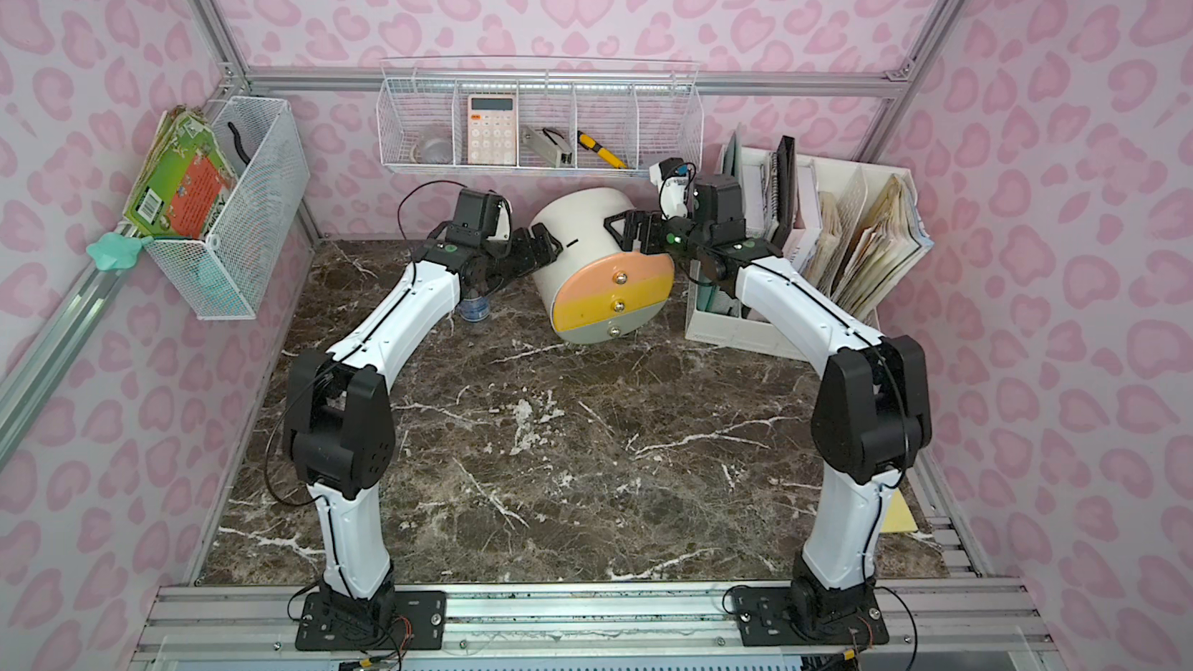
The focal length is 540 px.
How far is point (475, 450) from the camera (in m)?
0.911
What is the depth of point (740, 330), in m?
0.991
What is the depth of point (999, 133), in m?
0.812
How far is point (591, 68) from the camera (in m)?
0.980
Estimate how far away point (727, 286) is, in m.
0.696
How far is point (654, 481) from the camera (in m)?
0.876
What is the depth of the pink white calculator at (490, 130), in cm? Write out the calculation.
Endpoints: (490, 94), (490, 165)
Actual size ~ 12.6 cm
Size in pixels = 165 - 94 = 71 px
Depth = focal length * actual size / size in pixels = 540 * 12.6 / 71 = 95.8 cm
